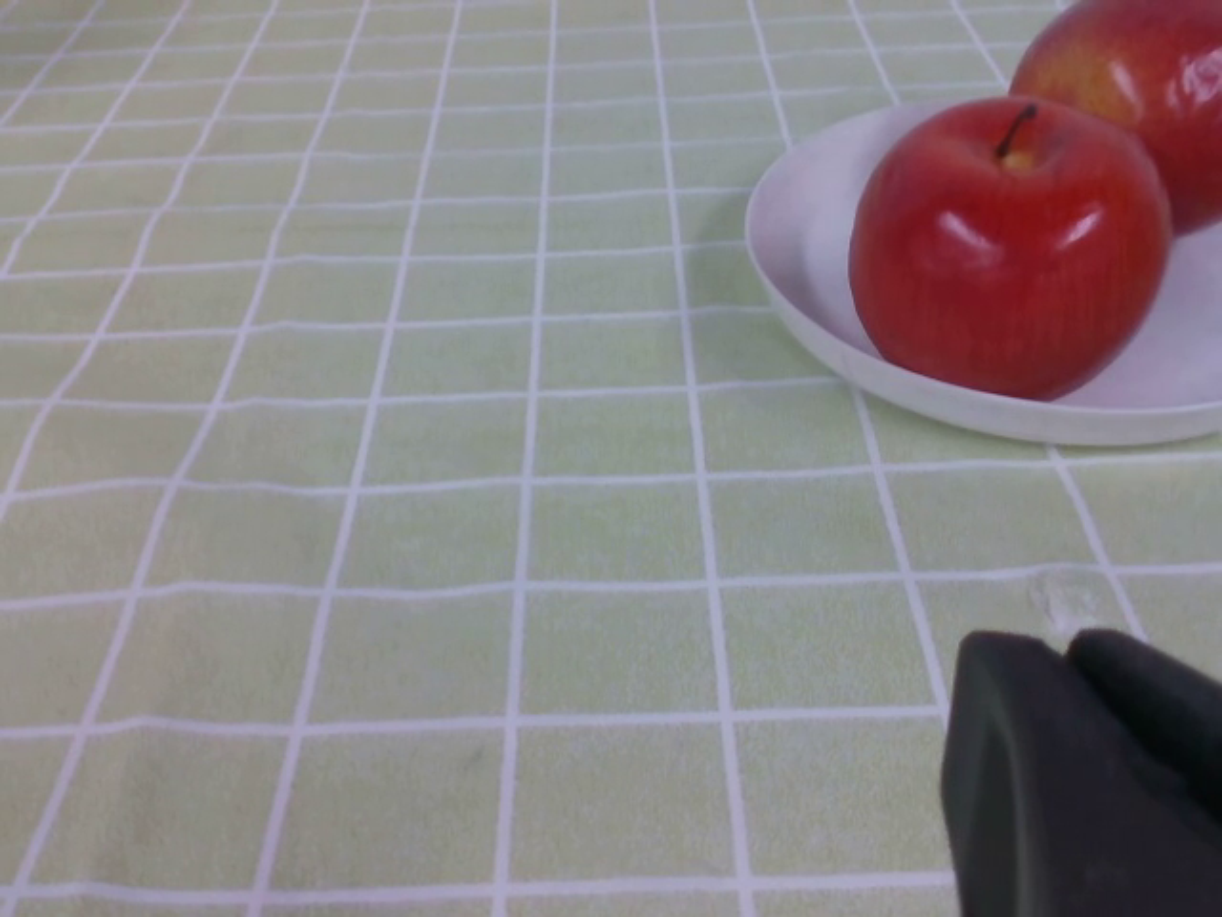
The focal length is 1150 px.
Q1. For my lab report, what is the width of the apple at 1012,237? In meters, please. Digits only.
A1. 0.078

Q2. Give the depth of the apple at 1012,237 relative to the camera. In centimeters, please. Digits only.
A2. 28.2

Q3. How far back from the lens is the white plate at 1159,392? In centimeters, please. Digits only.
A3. 32.8

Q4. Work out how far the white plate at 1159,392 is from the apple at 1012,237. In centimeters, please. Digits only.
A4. 8.1

